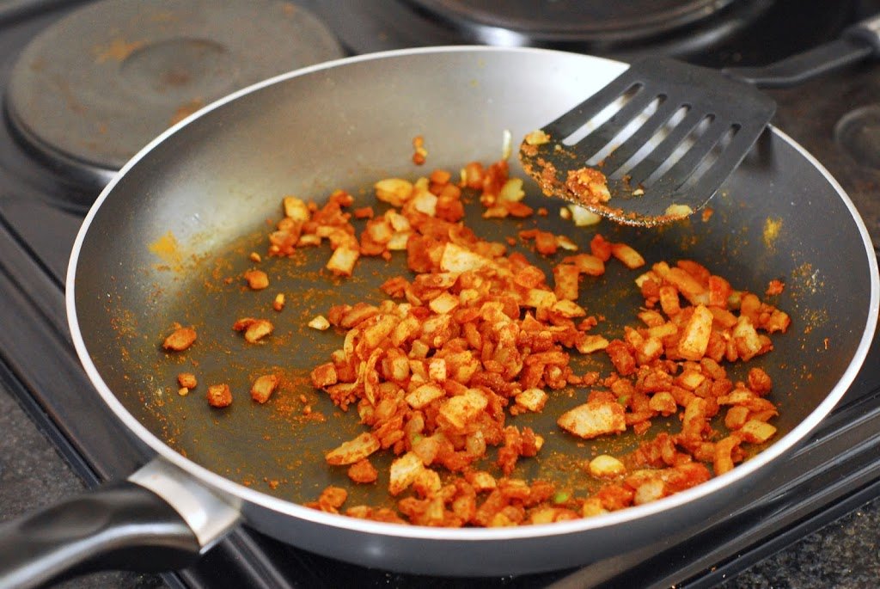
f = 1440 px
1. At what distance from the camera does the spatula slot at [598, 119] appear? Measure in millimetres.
518 mm.
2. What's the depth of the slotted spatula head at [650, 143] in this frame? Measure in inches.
20.4 in.
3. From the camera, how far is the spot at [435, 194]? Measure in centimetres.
52.7 cm.
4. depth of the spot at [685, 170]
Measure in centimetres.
47.6 cm.
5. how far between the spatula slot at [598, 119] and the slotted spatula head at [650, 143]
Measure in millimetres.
20 mm.
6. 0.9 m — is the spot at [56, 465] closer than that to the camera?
Yes.
